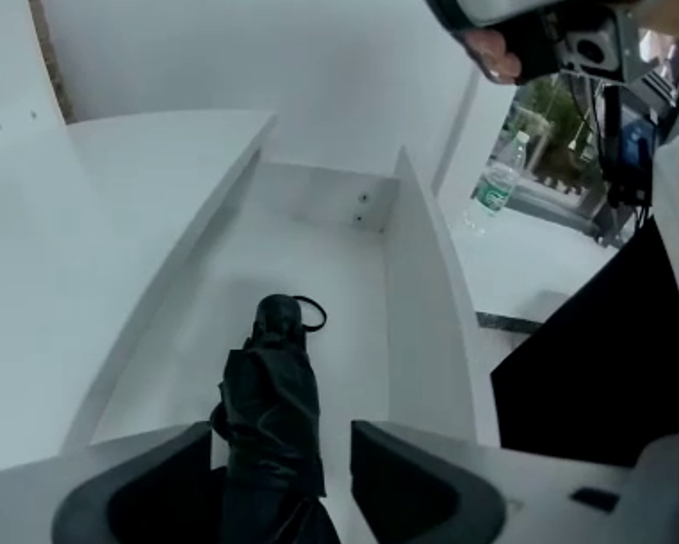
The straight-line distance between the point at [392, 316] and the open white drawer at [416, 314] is 53 mm.
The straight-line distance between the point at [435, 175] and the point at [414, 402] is 658 mm.
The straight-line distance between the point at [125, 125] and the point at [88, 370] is 361 mm.
